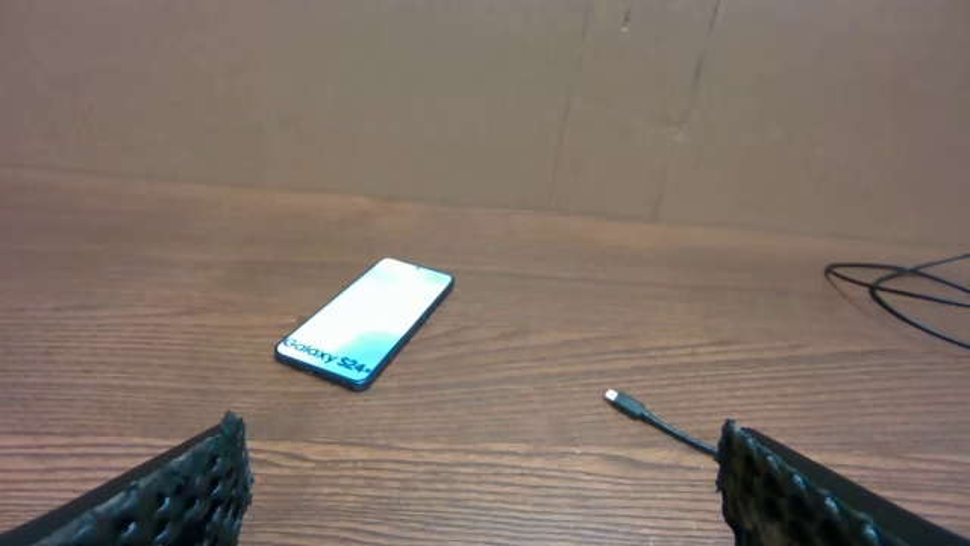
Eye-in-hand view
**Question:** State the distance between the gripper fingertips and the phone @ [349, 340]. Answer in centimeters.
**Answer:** 28.0

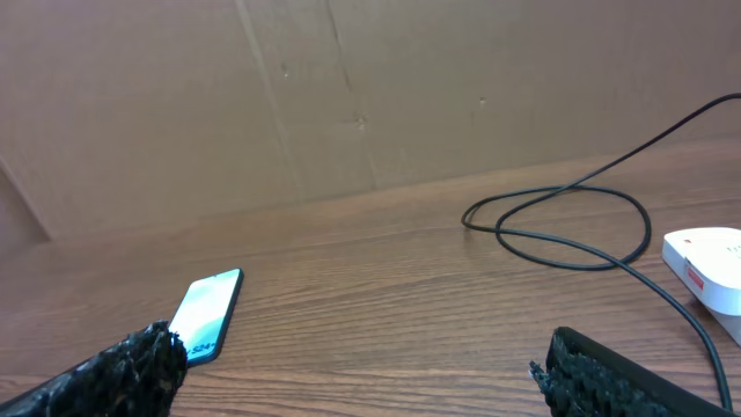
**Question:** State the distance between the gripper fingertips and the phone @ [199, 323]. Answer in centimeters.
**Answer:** 39.5

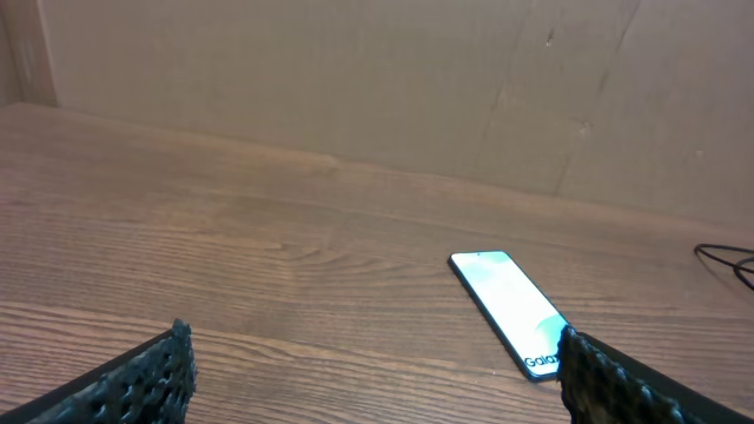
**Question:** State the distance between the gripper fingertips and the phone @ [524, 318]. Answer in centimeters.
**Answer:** 29.8

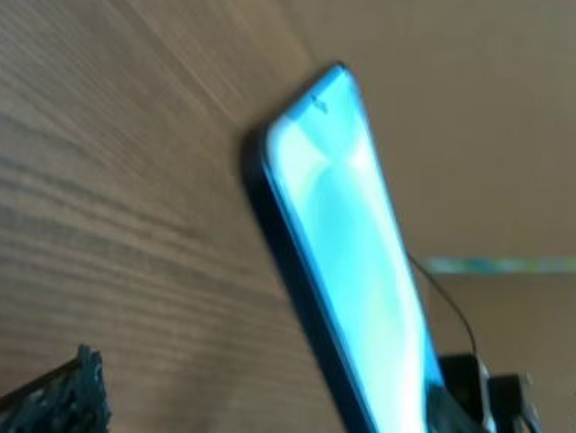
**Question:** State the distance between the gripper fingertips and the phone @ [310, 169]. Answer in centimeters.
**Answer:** 4.4

